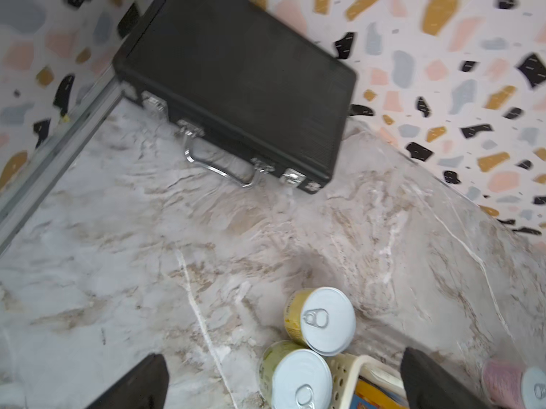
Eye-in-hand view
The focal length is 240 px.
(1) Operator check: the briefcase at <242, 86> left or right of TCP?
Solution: Left.
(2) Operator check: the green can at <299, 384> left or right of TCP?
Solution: Right.
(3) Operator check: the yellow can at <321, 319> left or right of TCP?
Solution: Right.
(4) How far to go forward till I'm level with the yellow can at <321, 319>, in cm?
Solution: About 15.4 centimetres.
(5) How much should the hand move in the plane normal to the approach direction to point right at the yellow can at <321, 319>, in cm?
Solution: Right by 4.4 centimetres / down by 13.9 centimetres.
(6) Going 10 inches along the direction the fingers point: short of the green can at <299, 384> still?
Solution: No.
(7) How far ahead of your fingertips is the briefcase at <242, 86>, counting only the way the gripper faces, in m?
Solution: About 0.305 metres.
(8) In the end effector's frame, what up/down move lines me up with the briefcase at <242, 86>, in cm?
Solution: Up by 9.6 centimetres.
